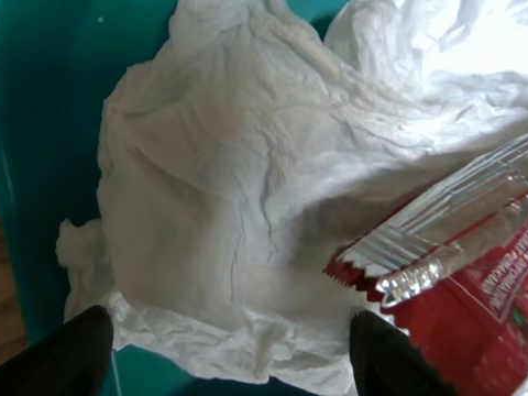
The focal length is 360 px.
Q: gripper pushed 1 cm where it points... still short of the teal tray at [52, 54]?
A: Yep
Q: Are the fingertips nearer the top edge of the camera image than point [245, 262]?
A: Nope
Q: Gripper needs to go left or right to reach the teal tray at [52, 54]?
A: Left
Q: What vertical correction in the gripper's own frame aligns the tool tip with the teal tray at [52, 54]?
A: Up: 6.6 cm
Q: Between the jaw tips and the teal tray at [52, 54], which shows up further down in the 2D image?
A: The jaw tips
